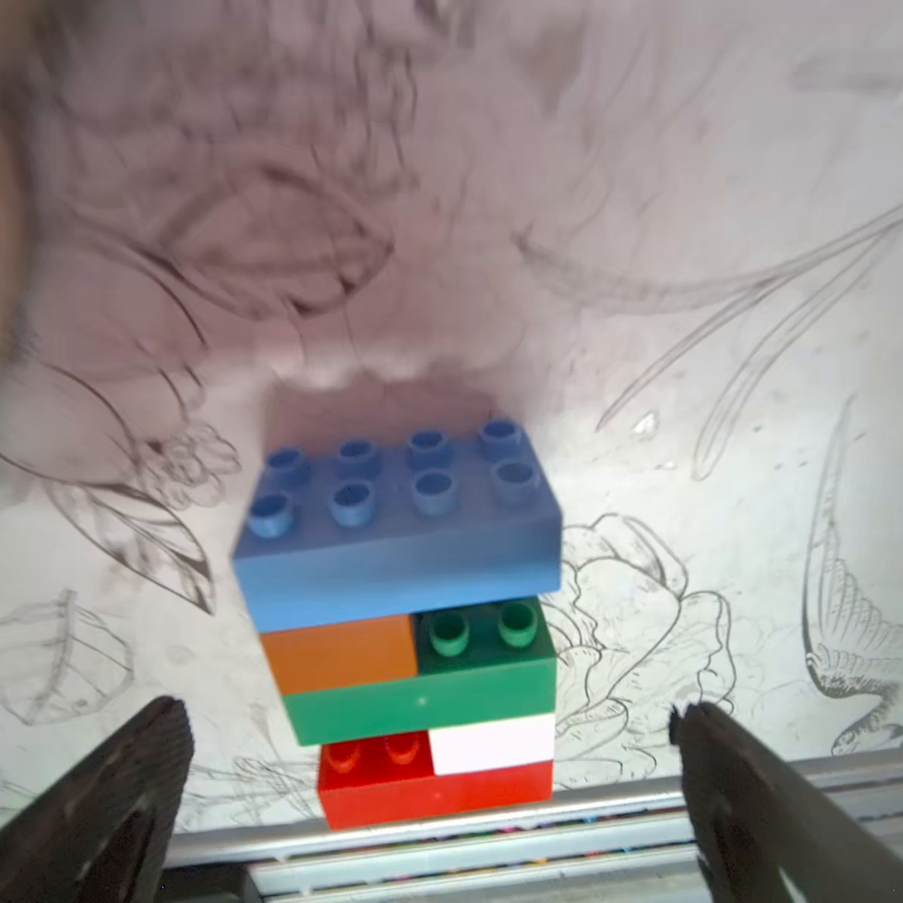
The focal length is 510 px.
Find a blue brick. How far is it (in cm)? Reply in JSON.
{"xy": [317, 572], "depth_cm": 10.1}
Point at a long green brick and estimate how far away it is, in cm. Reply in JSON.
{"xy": [497, 682], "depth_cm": 11.8}
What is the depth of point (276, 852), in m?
0.21
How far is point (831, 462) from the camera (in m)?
0.14
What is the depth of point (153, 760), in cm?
8.4
